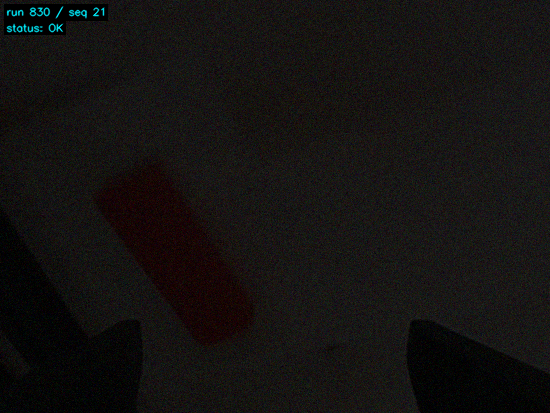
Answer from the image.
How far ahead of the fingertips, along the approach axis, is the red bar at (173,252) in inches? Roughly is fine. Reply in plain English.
The gripper's remaining advance to be level with the red bar at (173,252) is 4in.
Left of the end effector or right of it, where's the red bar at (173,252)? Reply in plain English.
Relative to my fingers, the red bar at (173,252) is on my left.
